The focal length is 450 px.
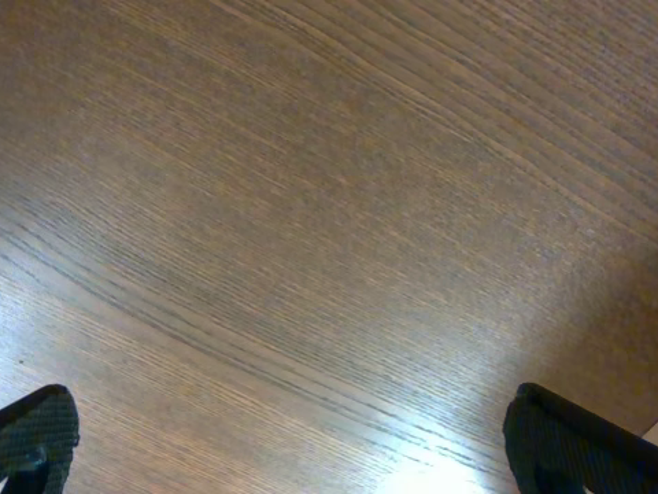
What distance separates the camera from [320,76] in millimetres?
211

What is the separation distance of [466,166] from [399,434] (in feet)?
0.508

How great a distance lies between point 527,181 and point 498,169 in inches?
0.62

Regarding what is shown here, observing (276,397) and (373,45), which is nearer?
(373,45)

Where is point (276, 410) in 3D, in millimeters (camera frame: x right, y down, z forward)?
(-31, 95, 255)

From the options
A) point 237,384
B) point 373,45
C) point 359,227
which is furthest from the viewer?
point 237,384

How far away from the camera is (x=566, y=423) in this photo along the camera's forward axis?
0.078 meters

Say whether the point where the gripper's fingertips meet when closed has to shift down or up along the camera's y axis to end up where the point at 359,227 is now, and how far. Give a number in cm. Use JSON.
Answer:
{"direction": "up", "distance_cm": 4.4}

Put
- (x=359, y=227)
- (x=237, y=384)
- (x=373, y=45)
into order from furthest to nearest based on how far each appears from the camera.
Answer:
(x=237, y=384) → (x=359, y=227) → (x=373, y=45)

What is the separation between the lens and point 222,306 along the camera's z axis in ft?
0.783

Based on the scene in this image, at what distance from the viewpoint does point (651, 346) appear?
9.79 inches

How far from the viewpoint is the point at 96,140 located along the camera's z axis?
215 millimetres

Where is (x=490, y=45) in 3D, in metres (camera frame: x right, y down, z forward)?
(0.074, -0.092, 0.209)

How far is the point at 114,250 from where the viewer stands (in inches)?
9.04

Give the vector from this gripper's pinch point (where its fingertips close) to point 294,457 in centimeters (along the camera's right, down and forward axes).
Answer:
(-1.4, 9.2, 16.9)

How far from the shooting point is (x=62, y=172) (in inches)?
8.62

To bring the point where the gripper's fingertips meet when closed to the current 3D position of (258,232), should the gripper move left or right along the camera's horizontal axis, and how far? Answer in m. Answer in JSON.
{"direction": "left", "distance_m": 0.030}

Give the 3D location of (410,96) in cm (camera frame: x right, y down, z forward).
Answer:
(3.8, -7.1, 21.4)

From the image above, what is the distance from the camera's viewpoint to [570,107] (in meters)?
0.217

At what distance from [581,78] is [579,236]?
0.076 metres

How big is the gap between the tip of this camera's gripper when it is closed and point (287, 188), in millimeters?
144

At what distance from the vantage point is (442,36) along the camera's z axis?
0.208 metres

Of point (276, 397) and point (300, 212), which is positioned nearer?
point (300, 212)

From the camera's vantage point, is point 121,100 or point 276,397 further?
point 276,397

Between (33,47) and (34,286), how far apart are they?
0.404ft

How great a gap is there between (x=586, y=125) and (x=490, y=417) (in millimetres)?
163
